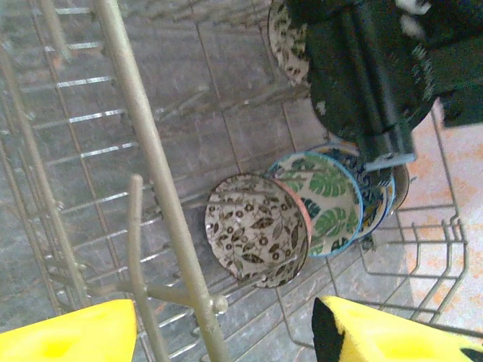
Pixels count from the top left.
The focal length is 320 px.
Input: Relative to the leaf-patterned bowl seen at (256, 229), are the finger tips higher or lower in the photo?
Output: In the photo, the finger tips appear lower than the leaf-patterned bowl seen at (256, 229).
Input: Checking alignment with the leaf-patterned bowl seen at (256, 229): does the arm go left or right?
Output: Right, that's it.
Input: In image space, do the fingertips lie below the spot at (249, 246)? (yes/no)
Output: Yes.
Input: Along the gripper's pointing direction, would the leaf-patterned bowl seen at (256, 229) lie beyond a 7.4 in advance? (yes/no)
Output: Yes
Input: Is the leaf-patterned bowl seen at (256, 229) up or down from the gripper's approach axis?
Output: It's down.
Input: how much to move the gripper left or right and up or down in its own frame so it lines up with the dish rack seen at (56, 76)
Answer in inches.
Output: Shift 6.2 in left and 1.7 in up.
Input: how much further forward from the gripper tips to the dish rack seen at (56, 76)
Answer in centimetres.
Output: Looks like 24.1 cm.
